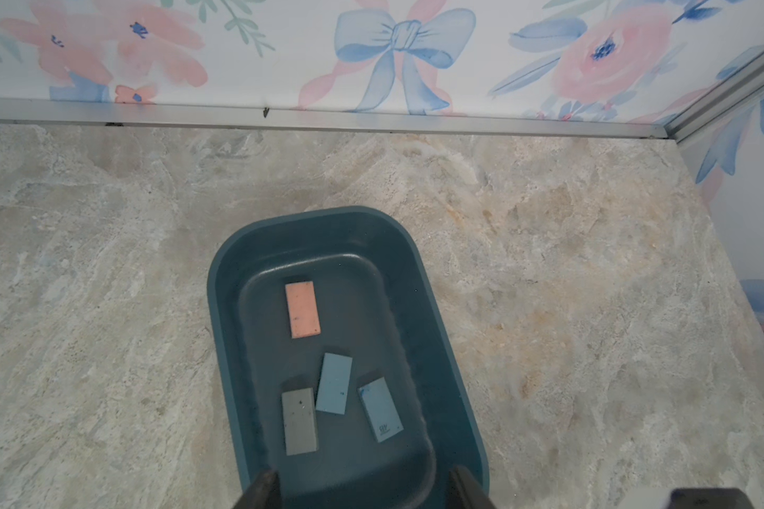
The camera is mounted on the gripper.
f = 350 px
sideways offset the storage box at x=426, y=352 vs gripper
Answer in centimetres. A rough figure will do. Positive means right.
+5
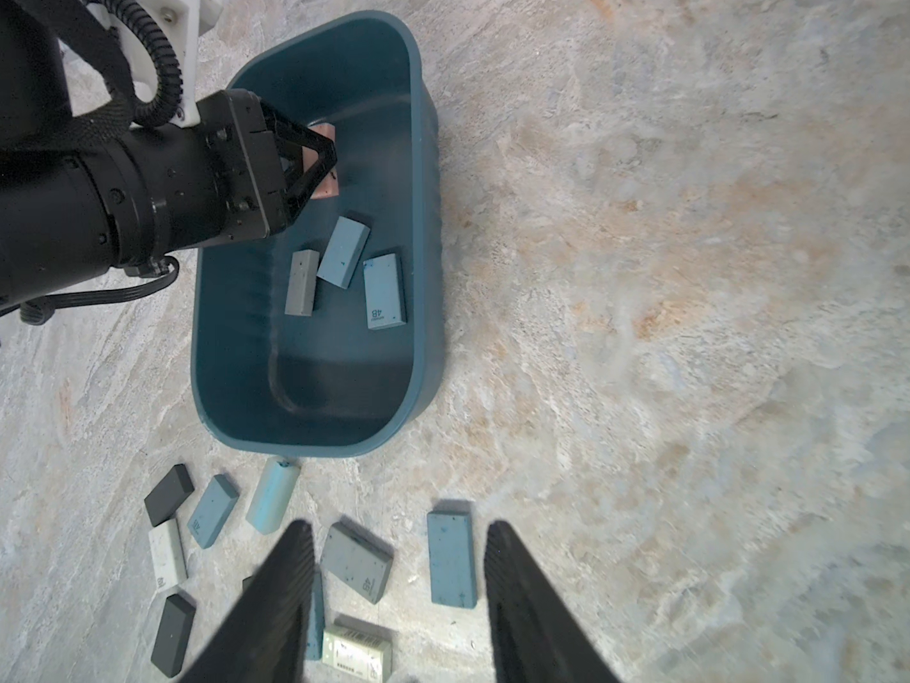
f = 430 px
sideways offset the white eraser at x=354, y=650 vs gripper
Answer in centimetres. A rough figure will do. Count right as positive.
-3
